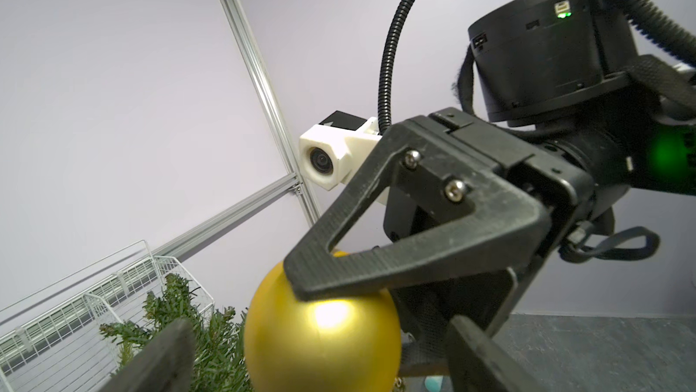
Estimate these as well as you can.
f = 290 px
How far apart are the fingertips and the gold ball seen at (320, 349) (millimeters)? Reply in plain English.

5 mm, roughly.

